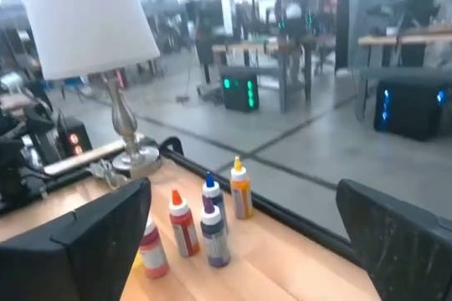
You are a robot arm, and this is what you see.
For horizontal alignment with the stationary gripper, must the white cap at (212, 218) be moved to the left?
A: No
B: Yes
A
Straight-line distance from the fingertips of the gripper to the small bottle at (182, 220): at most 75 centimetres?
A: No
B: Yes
B
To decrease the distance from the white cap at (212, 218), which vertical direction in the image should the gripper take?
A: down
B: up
A
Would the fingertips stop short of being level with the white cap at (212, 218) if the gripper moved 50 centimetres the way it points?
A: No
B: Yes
A
